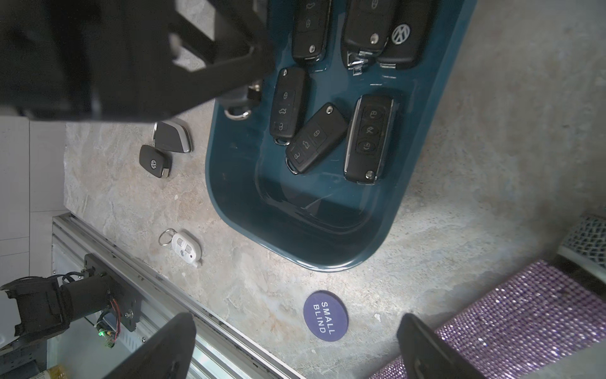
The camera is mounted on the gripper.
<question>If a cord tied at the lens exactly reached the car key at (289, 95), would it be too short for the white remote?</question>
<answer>yes</answer>
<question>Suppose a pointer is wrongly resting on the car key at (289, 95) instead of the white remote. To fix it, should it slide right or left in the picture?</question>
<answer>left</answer>
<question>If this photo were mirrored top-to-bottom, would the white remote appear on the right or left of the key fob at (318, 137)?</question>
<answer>left</answer>
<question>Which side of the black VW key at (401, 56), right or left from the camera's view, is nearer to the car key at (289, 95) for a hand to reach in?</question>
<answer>left</answer>
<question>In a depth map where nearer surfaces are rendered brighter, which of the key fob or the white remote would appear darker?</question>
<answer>the white remote</answer>
